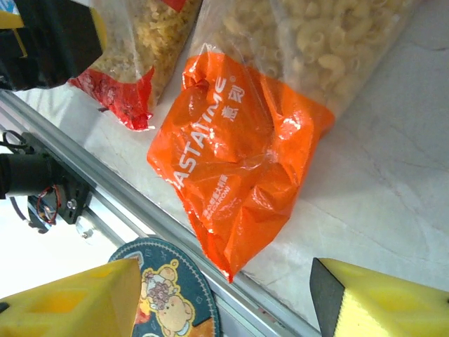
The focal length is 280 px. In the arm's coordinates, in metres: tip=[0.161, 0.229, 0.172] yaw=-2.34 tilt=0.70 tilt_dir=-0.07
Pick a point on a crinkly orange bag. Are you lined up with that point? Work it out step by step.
Crinkly orange bag: at (238, 161)
Going straight down, the gripper lands at: (316, 219)
Gap right in the image: about -0.057 m
Gap up in the image: about 0.050 m
Image right, in the arm's axes = (cos(yaw), sin(yaw)) = (cos(-2.34), sin(-2.34)) = (-0.696, -0.718)
Image up, in the arm's axes = (-sin(yaw), cos(yaw)) = (0.718, -0.696)
Move = gap right * image right + gap up * image up = -0.057 * (-0.696, -0.718) + 0.050 * (0.718, -0.696) = (0.076, 0.006) m
Target = tip + move = (0.161, 0.229) + (0.076, 0.006) = (0.237, 0.235) m
Distance to move = sqrt(0.076^2 + 0.006^2) = 0.076 m
Lined up (within 0.02 m)? 0.076 >= 0.02, so no
